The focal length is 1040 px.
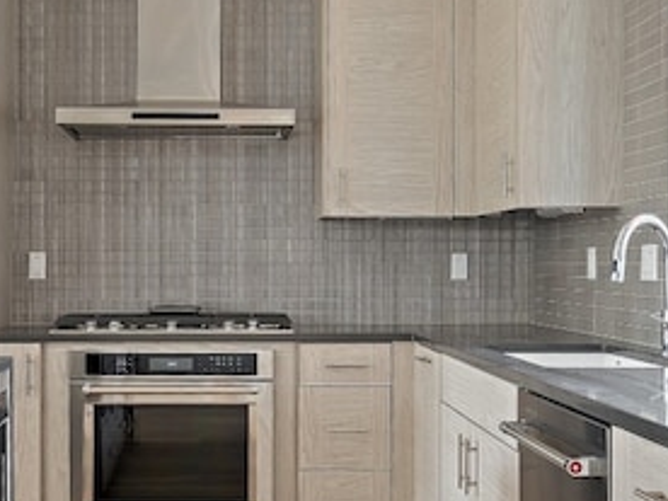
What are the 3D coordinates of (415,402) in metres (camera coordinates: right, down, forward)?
(0.28, 0.54, 3.70)

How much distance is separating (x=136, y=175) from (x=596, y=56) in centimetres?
184

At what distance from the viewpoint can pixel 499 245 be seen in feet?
14.1

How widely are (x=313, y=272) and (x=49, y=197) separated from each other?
44.0 inches

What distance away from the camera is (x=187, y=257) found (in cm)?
419

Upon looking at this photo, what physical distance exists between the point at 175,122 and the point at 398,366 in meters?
1.20

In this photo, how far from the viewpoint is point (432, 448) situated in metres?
3.46

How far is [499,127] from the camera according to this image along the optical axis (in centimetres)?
355

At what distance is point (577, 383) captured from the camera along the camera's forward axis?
215 centimetres

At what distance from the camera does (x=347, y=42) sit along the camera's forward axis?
12.7 feet

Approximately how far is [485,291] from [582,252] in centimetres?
68

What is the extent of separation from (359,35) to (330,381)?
4.20 ft

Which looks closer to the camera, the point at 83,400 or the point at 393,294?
the point at 83,400

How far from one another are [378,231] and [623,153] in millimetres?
1190

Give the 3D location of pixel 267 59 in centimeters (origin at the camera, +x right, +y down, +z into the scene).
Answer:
(-27, -78, 422)

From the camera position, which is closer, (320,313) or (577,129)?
(577,129)

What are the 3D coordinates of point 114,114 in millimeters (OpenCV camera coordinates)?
(-800, -494, 3728)

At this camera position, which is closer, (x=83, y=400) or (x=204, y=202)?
(x=83, y=400)

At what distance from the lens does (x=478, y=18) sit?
3846mm

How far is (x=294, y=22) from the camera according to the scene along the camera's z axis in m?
4.23

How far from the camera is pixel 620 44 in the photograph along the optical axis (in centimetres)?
336
